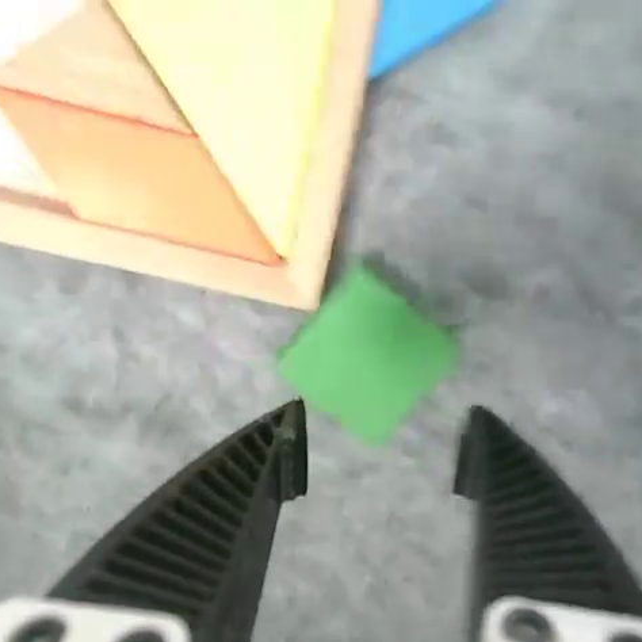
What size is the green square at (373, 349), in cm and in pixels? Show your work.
Physical size ≈ 4.1 cm
Edges: (324, 410), (420, 293)
Apparent size = sqrt((420 - 324)^2 + (410 - 293)^2) = 151 px
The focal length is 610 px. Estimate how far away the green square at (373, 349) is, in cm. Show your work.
Distance from the camera = focal length * physical size / apparent size = 610 * 4.1 / 151 = 16.6 cm
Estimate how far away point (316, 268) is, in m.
0.153
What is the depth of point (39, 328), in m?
0.174
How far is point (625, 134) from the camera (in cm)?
15.1
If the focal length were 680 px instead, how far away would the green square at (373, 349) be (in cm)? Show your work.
Distance from the camera = focal length * physical size / apparent size = 680 * 4.1 / 151 = 18.5 cm
